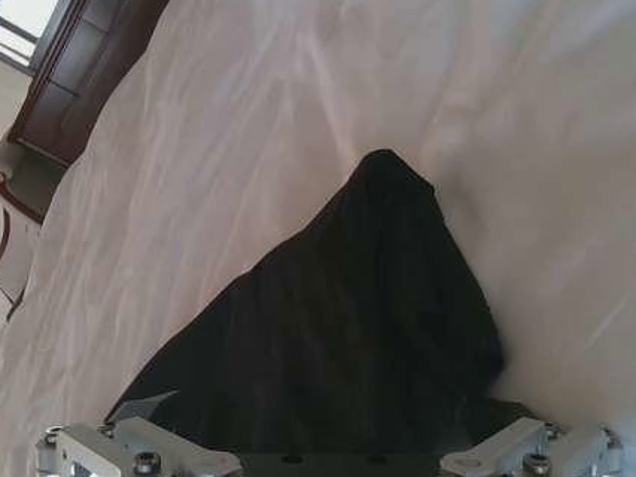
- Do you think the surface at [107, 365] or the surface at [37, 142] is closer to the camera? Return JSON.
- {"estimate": "surface at [107, 365]"}
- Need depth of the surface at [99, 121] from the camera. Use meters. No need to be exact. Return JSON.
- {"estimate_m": 1.5}
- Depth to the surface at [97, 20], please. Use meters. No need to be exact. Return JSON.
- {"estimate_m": 2.9}
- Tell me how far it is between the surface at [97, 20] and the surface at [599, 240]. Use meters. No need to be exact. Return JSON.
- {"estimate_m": 3.1}
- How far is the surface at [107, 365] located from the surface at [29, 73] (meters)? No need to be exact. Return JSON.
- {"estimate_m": 3.3}
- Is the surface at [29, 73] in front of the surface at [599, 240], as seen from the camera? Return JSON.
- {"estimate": false}
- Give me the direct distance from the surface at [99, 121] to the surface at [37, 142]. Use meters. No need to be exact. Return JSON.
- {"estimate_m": 1.9}
